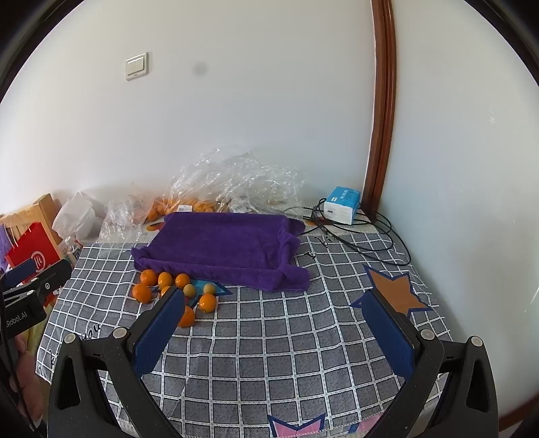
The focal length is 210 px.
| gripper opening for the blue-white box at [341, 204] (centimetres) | 9.5 |
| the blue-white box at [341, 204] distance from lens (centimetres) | 57.2 |
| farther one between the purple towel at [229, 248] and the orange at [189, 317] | purple towel |
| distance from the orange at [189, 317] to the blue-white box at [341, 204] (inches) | 18.9 |
